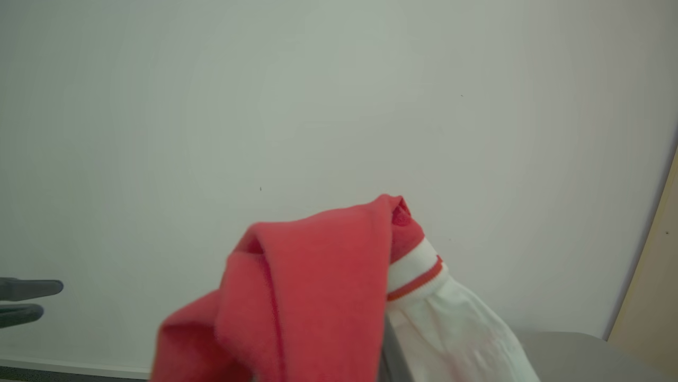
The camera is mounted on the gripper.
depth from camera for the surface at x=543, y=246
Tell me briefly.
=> From the lens, the surface at x=543, y=246 is about 78.3 cm away.
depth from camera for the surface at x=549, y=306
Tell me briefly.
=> From the lens, the surface at x=549, y=306 is about 83.1 cm away.
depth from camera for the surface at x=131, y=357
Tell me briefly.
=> From the lens, the surface at x=131, y=357 is about 64.4 cm away.
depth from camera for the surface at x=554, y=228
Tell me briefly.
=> From the lens, the surface at x=554, y=228 is about 77.5 cm away.
